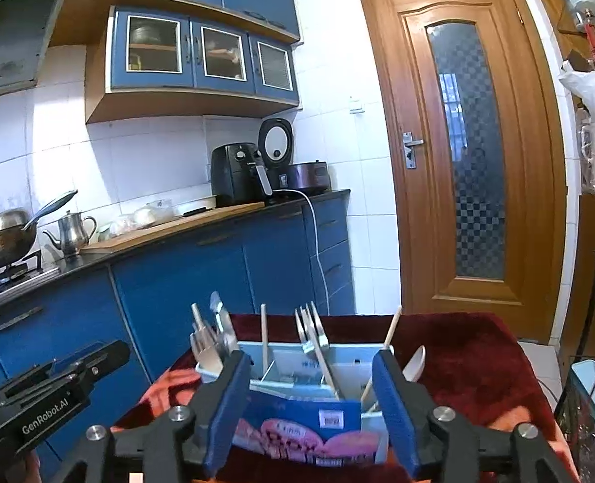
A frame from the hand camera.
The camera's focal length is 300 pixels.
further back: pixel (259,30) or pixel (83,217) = Pixel (259,30).
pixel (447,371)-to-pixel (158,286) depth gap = 42 centimetres.
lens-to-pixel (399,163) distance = 137 centimetres.
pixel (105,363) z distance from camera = 16 centimetres.
